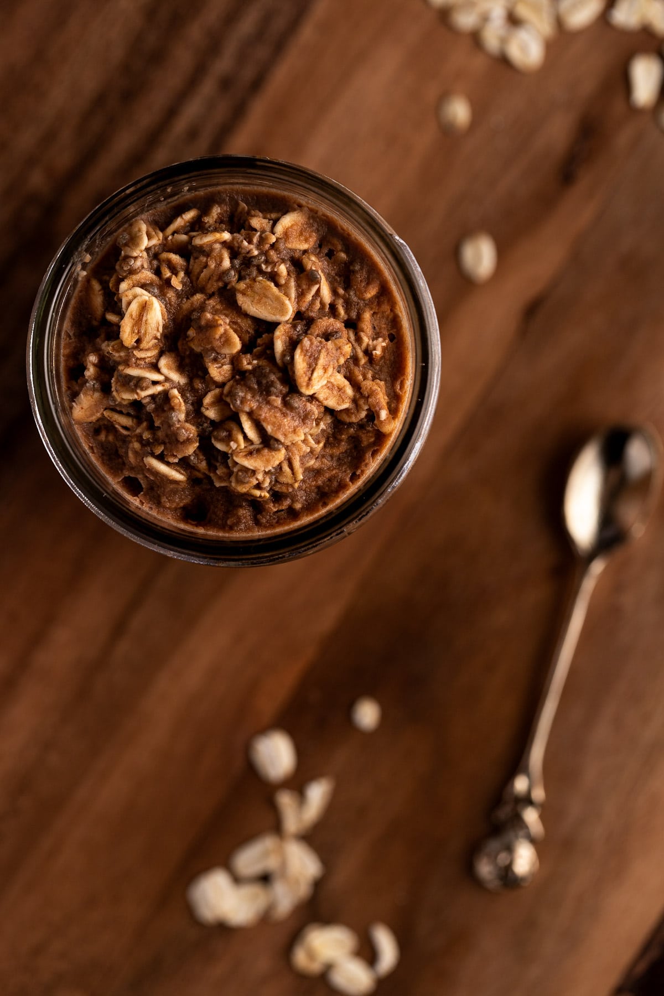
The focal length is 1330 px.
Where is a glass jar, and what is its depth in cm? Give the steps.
Pixel: (60, 409)
Edge pixels: (36, 415), (430, 302)
Size in the image = √((430 − 36)² + (415 − 302)²) = 410 px
True size ≈ 8.3 cm
Depth = focal length × true size ÷ size in the image = 1330 × 8.3 ÷ 410 = 26.9 cm
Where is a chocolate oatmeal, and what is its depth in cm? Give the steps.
Pixel: (236, 362)
Edge pixels: (63, 349), (409, 373)
Size in the image = √((409 − 63)² + (373 − 349)²) = 347 px
True size ≈ 6.7 cm
Depth = focal length × true size ÷ size in the image = 1330 × 6.7 ÷ 347 = 25.7 cm
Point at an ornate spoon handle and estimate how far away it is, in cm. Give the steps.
Pixel: (527, 779)
Edge pixels: (497, 890), (592, 561)
Size in the image = √((592 − 497)² + (890 − 561)²) = 342 px
True size ≈ 8.5 cm
Depth = focal length × true size ÷ size in the image = 1330 × 8.5 ÷ 342 = 33.1 cm
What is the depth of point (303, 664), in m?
0.33
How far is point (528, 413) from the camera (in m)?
0.33
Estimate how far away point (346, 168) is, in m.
0.32
